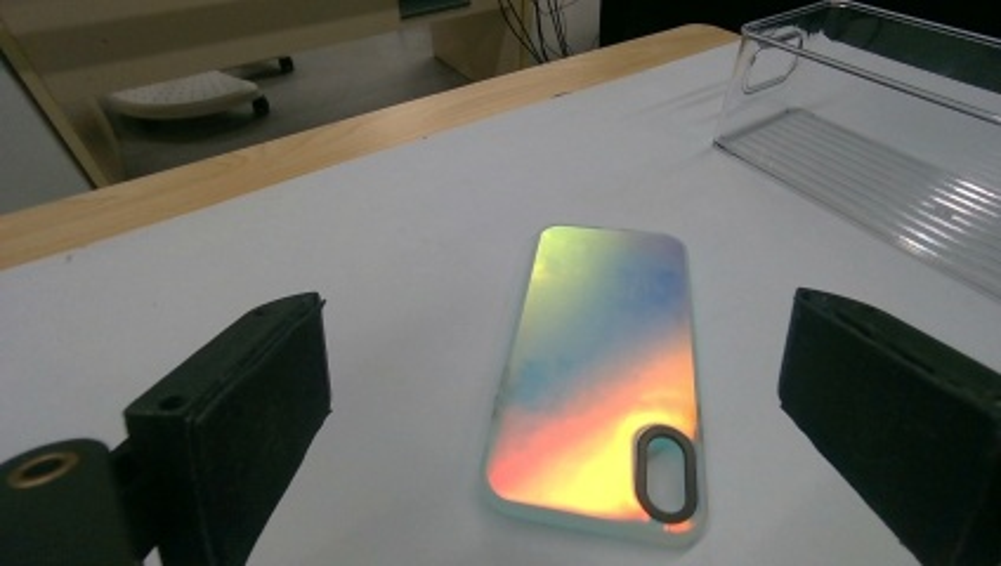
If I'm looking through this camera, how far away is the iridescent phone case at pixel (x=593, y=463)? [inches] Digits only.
7.1
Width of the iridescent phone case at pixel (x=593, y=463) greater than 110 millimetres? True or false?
False
